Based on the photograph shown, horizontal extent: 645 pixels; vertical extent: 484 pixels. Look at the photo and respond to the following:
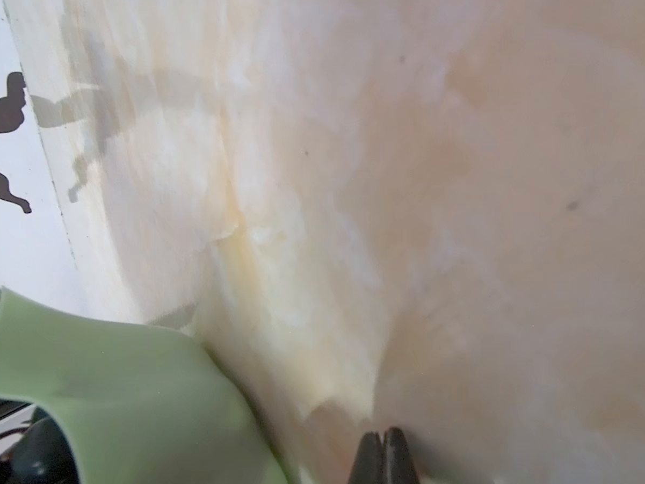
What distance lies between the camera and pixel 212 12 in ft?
0.32

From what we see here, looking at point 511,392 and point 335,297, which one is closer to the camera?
point 511,392

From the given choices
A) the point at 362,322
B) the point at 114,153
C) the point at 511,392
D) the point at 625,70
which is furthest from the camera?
the point at 114,153

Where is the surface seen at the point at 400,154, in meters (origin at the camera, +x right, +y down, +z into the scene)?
(0.015, -0.015, 0.064)

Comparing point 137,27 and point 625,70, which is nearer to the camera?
point 625,70

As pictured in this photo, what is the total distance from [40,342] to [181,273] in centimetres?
6.2

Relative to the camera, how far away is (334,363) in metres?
0.11

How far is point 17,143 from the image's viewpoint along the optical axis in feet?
1.40

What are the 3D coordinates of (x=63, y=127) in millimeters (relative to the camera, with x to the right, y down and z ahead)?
(-175, -74, 286)

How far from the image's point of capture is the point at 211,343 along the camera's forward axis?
0.19 meters

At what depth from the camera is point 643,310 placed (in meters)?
0.04

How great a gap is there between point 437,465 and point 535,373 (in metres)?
0.04

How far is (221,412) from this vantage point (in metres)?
0.15

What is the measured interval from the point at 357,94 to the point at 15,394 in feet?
0.40

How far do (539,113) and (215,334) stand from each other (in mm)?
171

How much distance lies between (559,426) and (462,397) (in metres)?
0.02

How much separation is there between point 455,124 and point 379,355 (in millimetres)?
56

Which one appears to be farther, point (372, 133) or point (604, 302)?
point (372, 133)

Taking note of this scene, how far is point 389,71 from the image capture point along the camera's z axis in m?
0.06

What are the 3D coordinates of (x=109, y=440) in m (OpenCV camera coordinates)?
(-0.057, 0.052, 0.112)

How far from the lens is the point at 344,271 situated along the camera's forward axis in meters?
0.09

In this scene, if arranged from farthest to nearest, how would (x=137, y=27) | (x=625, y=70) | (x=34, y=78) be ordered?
(x=34, y=78) > (x=137, y=27) > (x=625, y=70)

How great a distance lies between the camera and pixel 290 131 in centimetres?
8.7
